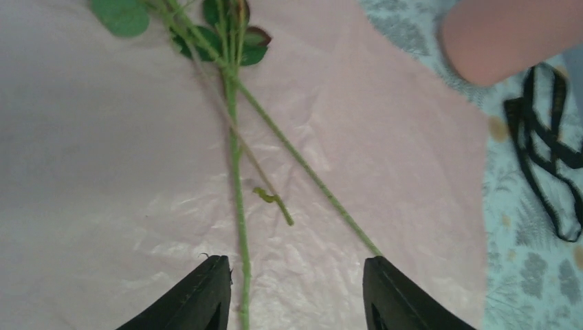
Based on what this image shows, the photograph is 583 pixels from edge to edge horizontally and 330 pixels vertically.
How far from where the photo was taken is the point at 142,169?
207mm

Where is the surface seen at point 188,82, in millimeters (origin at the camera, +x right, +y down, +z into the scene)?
(-82, -65, 234)

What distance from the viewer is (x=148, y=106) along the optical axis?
21.7cm

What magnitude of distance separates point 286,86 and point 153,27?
117 mm

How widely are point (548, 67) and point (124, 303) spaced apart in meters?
0.730

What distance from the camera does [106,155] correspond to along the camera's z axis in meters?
0.199

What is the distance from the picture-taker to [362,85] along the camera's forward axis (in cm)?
32.1

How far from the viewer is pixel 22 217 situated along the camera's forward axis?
0.173m

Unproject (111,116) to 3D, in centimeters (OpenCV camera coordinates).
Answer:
(-12.6, -3.3, 20.5)

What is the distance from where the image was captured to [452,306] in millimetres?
314

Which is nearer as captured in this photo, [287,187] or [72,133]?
[72,133]

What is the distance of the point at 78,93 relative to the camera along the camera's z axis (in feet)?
0.653

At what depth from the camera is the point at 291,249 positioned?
9.63 inches

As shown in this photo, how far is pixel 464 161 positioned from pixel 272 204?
27.2 centimetres

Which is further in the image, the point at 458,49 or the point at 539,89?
the point at 539,89

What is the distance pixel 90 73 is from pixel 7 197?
92mm

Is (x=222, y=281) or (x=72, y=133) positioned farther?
(x=72, y=133)

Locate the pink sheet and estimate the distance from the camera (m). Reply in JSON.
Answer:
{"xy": [103, 172], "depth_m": 0.196}
